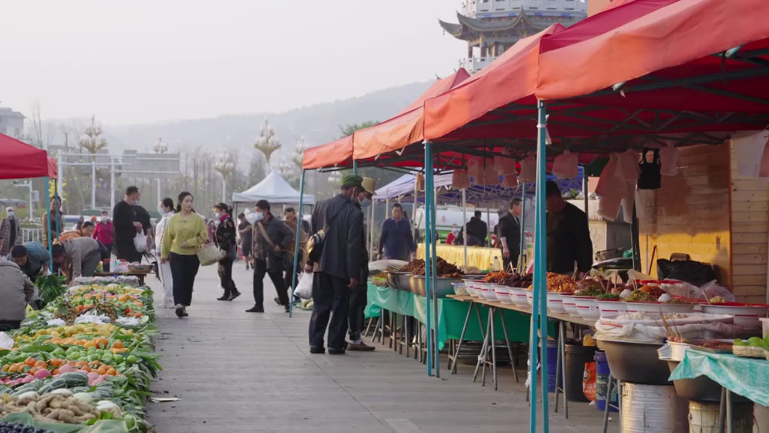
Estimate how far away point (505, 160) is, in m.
12.34
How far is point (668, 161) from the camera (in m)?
10.59
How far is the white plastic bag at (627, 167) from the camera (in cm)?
1089.8
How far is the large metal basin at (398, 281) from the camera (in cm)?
1178.9
